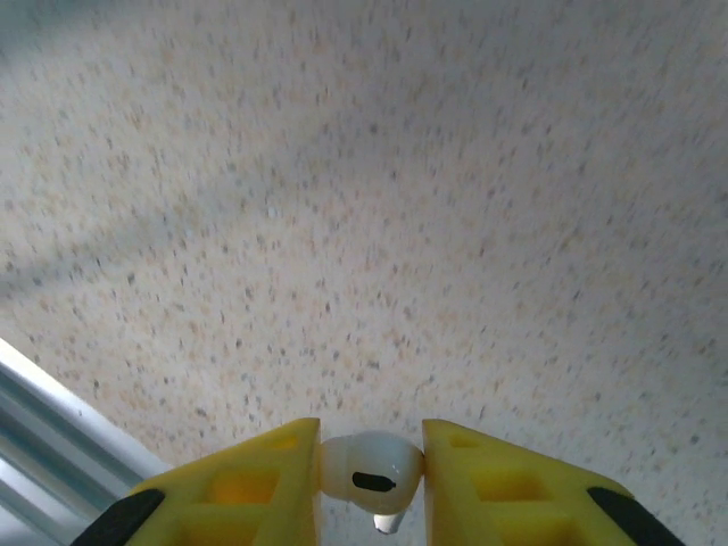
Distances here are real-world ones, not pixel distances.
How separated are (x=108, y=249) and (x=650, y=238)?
256mm

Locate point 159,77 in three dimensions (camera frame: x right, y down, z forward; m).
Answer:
(-0.101, -0.098, 0.217)

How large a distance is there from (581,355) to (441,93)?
137mm

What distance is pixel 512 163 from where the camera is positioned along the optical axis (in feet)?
0.677

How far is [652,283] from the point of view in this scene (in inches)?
7.91

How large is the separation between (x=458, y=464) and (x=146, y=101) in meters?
0.224

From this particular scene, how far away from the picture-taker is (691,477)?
7.77 inches

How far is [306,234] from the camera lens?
8.30 inches

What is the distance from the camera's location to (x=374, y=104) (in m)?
0.211

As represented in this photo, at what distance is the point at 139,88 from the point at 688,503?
322 mm

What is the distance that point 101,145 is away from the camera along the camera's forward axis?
218 millimetres

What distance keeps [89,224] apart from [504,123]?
206mm

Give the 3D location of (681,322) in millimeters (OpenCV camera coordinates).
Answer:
(143, 20, 200)

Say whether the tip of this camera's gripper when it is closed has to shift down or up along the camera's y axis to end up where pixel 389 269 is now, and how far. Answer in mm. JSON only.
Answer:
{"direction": "up", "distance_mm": 39}

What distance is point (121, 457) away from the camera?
0.699 feet

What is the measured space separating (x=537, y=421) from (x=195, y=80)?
9.03 inches

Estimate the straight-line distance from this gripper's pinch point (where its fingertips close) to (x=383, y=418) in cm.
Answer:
11.7

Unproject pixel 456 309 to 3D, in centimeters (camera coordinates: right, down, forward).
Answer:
(4.2, 1.5, 20.6)

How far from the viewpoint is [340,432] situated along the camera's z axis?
0.679 feet

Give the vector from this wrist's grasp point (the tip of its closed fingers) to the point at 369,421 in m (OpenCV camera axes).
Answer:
(0.000, 0.032, 0.113)

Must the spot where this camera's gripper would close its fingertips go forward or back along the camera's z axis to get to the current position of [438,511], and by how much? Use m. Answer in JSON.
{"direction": "back", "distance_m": 0.023}

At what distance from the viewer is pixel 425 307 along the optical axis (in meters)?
0.206
